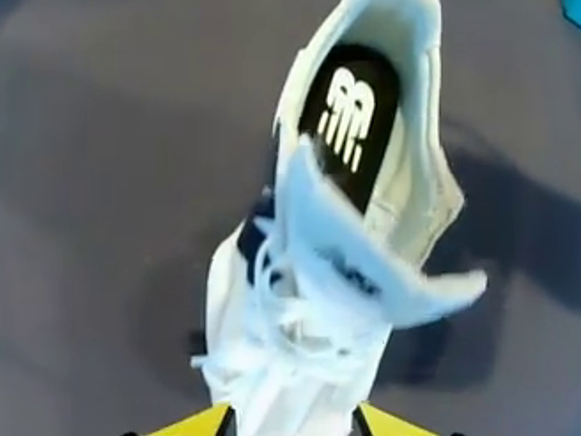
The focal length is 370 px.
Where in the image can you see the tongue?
[346, 256]

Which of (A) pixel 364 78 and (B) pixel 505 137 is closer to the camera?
(A) pixel 364 78

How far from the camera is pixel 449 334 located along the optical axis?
0.253m

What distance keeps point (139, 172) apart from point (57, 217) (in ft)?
0.235

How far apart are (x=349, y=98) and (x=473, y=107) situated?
0.127 metres

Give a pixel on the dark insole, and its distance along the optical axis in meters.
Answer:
[342, 119], 0.219 meters

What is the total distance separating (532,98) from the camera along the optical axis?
0.281 metres

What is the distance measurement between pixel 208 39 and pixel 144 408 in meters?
0.276

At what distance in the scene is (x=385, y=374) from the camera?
24.6 cm

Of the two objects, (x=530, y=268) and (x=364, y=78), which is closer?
(x=364, y=78)

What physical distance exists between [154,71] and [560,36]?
1.333 feet

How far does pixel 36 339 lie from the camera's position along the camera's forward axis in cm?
22.5

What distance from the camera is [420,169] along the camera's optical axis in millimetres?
171

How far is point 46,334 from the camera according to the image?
0.227m

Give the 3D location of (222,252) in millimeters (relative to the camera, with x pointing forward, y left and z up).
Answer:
(233, 43, -21)

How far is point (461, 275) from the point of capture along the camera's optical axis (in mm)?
258

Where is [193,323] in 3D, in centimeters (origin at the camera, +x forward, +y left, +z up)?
(23.8, 6.6, -7.0)

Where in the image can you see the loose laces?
(270, 314)

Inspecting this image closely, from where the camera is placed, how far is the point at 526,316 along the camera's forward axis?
261 millimetres

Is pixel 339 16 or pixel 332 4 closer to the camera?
pixel 339 16
